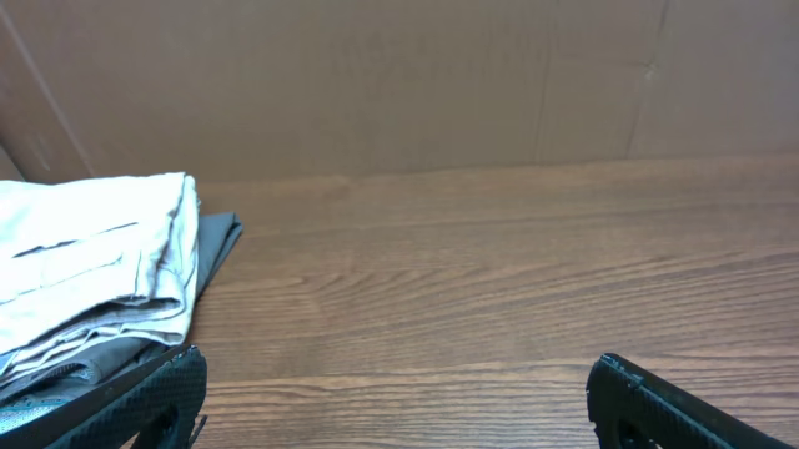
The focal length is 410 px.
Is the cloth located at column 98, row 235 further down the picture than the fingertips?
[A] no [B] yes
[A]
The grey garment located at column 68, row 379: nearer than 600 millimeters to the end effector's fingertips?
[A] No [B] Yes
[B]
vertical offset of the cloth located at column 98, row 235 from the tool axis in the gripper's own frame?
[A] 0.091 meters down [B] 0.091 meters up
[A]
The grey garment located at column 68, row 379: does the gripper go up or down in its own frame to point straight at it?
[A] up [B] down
[B]
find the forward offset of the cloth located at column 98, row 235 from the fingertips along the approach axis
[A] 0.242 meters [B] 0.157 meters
[A]
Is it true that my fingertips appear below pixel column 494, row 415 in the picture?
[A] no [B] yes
[A]
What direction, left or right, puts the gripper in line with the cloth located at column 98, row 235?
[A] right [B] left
[B]
